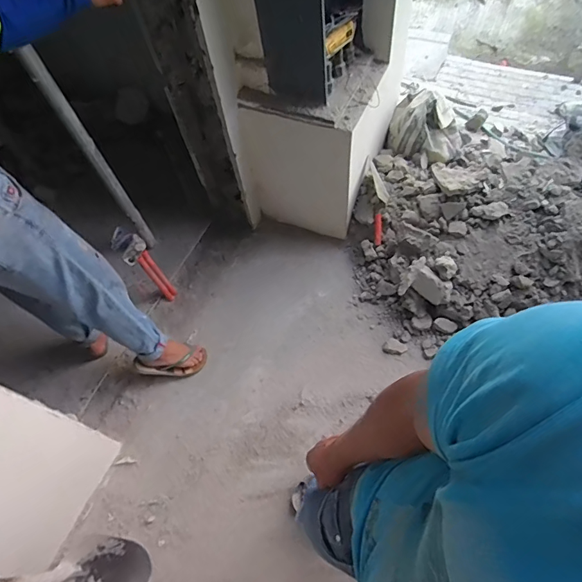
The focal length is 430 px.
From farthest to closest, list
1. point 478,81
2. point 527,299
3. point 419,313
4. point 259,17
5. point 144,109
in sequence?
point 478,81, point 144,109, point 419,313, point 527,299, point 259,17

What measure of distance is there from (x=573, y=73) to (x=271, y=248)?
1834 millimetres

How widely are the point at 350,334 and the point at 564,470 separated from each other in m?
1.447

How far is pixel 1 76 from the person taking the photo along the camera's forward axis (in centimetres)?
170.2

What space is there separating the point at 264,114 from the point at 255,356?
84.8 cm

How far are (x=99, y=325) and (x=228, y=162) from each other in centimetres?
74.4

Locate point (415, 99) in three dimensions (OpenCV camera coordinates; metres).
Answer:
(0.489, -0.754, 1.654)

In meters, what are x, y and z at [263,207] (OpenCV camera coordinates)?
(-0.115, -0.356, 1.813)

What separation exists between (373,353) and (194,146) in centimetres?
100.0

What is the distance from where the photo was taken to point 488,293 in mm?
1446

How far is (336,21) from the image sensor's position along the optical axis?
1.195m

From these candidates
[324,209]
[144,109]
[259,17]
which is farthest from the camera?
[144,109]

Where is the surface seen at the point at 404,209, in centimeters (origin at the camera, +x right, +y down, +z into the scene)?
(43.2, -31.3, 161.9)

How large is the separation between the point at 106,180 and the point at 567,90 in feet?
7.360

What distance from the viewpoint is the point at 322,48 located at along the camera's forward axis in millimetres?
1164

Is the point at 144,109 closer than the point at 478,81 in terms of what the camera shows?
Yes

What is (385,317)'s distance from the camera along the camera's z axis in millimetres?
1611

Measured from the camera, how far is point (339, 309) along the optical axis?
1.648 metres

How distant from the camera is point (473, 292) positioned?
1.460m

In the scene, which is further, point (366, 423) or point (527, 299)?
point (527, 299)

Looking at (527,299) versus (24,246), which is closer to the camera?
(24,246)

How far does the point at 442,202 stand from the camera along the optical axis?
1.529 metres

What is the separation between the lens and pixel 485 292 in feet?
4.757
